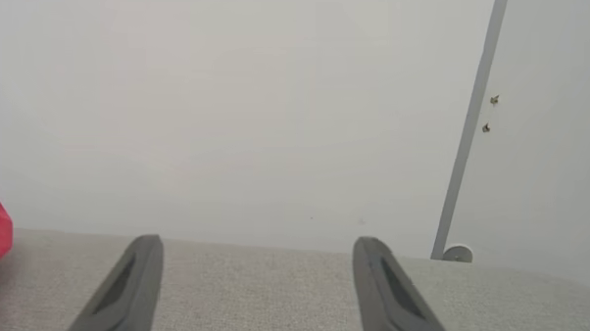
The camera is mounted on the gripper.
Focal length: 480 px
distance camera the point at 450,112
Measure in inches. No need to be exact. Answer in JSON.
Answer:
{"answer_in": 23}
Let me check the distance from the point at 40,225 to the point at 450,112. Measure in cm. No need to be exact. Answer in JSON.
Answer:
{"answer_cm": 55}
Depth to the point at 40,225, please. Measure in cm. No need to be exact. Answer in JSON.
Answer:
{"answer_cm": 63}
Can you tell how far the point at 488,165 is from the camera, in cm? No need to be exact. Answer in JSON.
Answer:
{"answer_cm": 67}
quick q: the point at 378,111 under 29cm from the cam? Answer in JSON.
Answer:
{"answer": false}
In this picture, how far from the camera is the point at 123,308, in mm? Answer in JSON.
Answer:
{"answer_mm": 80}
